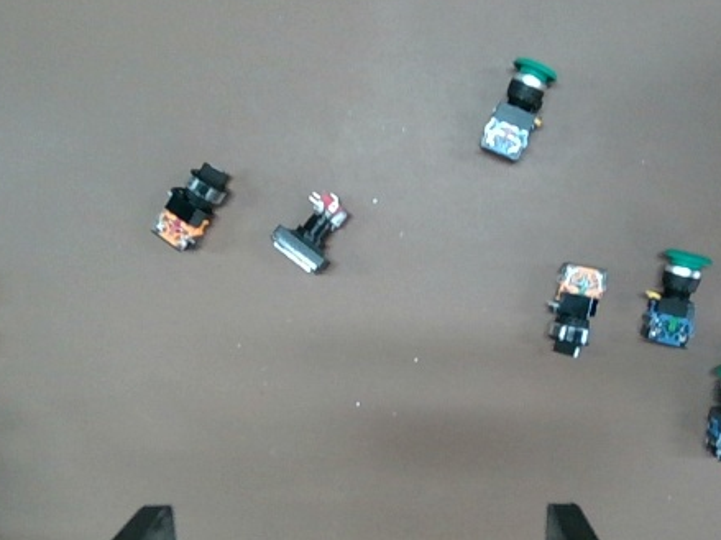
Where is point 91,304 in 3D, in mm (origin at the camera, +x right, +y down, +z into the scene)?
(-252, 33, 611)

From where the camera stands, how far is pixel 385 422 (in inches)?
22.58

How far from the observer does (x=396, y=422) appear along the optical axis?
22.51 inches

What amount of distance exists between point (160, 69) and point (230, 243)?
6.57 inches

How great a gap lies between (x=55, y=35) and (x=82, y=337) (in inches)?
10.90

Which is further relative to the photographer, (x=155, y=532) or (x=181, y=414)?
(x=181, y=414)

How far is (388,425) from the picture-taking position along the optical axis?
0.573 m

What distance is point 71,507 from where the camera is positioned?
0.629 meters

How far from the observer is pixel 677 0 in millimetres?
511

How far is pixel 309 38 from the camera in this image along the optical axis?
0.562 metres

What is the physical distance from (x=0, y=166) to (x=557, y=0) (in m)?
0.522

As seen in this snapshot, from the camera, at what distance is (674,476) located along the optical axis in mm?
535

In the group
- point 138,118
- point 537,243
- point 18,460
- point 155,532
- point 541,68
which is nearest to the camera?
point 155,532

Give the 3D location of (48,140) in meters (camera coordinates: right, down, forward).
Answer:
(-0.286, -0.119, 0.606)

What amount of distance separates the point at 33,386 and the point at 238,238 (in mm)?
252

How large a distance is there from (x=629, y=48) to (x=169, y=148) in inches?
16.04

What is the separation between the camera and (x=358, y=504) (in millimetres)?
583

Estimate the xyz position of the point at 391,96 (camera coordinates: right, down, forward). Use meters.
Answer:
(0.028, -0.150, 0.554)

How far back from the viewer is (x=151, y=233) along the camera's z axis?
0.597m

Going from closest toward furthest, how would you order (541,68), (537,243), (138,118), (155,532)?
(155,532) < (541,68) < (537,243) < (138,118)

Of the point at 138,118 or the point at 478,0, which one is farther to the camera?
the point at 138,118

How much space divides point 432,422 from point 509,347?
0.320 feet
